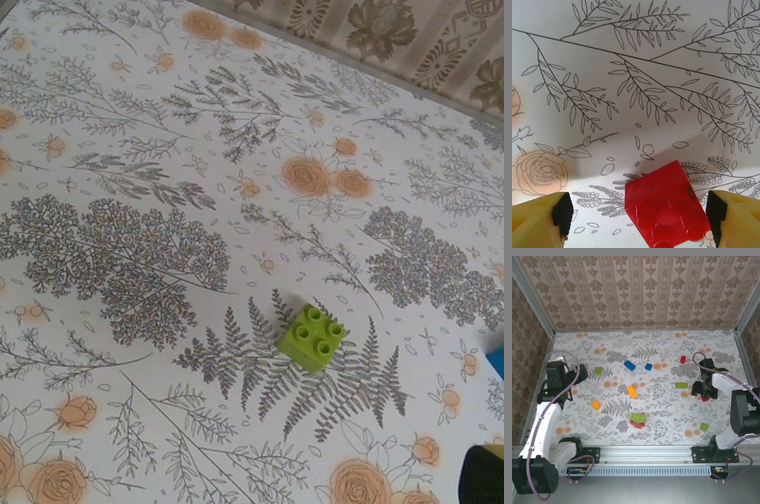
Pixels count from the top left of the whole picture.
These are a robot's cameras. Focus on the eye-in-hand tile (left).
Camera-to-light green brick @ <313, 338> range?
about 11.9 inches
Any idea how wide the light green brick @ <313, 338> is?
about 1.3 inches
